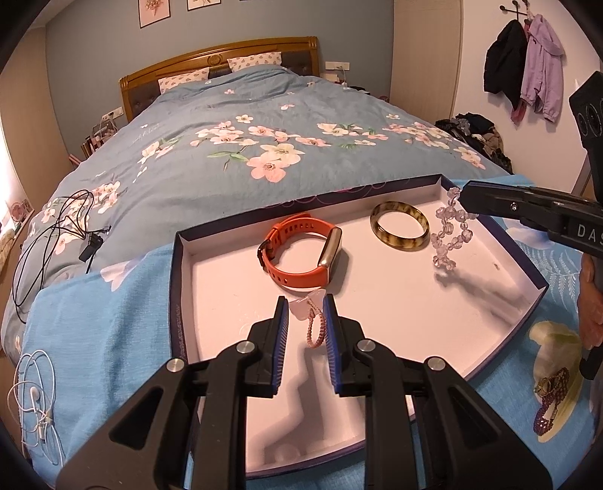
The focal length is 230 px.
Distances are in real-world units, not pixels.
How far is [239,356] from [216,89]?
5.643 feet

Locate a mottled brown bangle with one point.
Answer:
(400, 230)

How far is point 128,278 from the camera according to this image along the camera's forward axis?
173mm

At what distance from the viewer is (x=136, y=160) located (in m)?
0.575

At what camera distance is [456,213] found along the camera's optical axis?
14.1cm

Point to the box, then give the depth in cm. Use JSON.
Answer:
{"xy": [177, 302], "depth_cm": 14.2}

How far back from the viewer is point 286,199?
1.238 feet

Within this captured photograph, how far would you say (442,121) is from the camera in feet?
4.351

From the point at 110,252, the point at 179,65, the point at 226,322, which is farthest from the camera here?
the point at 179,65

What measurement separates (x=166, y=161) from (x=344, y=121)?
0.620m

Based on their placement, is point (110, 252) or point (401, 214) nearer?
point (401, 214)

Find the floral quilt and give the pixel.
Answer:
[245, 132]

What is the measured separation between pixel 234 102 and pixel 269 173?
0.869 metres

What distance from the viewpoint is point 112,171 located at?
0.595 meters

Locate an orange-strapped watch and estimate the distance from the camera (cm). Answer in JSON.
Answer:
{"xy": [302, 253], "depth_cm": 20.0}

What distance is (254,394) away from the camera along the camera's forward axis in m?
0.065

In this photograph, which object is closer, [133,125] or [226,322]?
[226,322]

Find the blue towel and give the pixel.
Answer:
(94, 339)

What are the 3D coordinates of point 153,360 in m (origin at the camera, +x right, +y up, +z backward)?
(-0.111, -0.087, -0.129)

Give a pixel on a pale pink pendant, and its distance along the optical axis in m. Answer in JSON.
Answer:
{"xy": [310, 302], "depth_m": 0.125}

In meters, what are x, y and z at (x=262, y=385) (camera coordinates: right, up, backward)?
(-0.013, -0.046, -0.064)

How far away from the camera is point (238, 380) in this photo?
0.061 meters

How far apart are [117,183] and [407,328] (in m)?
0.815
